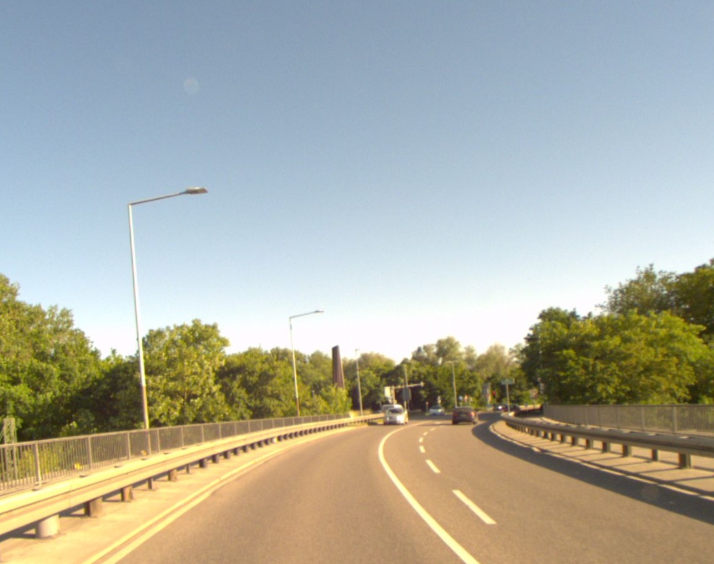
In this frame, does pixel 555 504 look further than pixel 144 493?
No

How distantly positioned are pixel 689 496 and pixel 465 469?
5.44m

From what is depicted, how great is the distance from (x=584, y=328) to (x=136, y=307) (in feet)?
169

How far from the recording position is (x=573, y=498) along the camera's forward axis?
989cm

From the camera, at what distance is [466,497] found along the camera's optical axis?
1011cm

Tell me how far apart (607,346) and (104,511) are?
56665 mm

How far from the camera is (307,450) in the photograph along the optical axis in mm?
21968

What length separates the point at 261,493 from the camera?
10960 mm

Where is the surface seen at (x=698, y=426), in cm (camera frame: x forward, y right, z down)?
(1647, 911, 397)

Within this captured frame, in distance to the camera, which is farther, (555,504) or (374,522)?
(555,504)

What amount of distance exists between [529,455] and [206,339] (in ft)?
110

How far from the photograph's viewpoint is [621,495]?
10.3 metres

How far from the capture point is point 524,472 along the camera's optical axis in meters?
13.8

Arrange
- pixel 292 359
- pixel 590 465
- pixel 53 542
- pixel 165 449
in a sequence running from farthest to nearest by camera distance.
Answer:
pixel 292 359 > pixel 165 449 > pixel 590 465 > pixel 53 542

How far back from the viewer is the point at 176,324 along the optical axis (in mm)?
48143

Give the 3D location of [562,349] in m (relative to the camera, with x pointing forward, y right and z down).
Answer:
(62.84, 20.67, 7.20)

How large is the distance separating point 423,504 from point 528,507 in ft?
5.42

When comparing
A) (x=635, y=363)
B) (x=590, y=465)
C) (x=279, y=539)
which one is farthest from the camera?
(x=635, y=363)

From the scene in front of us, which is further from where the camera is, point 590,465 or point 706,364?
point 706,364

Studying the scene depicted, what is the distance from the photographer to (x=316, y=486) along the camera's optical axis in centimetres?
1182

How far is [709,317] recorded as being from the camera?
7024 centimetres

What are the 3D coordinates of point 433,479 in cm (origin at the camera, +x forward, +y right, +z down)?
(1264, 165, 433)

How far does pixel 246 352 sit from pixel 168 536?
39308mm
